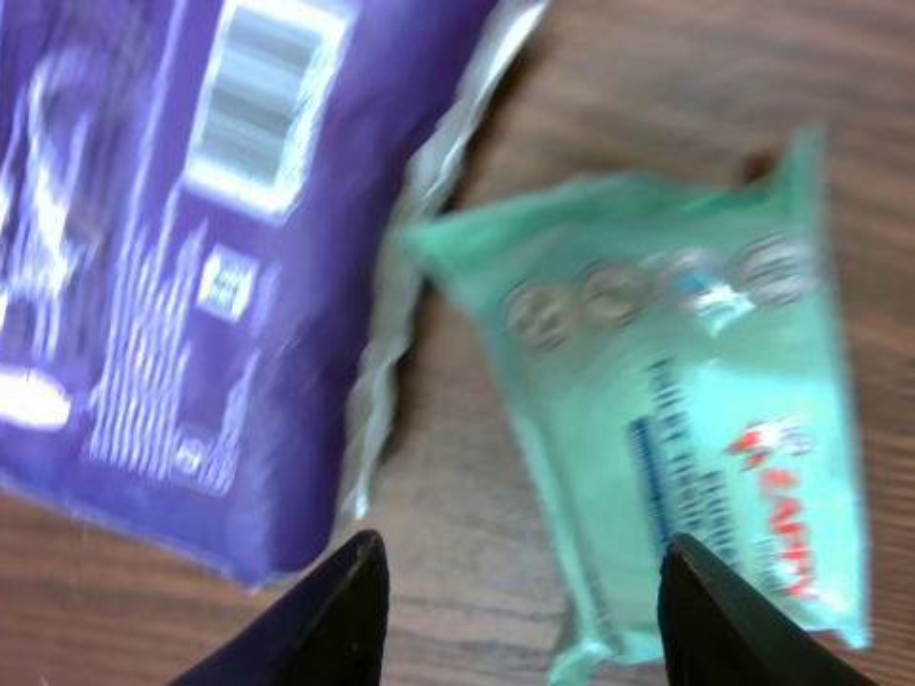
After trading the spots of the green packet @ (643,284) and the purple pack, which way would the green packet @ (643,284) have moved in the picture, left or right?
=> left
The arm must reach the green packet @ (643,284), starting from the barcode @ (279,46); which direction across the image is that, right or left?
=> right
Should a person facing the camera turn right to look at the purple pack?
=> yes
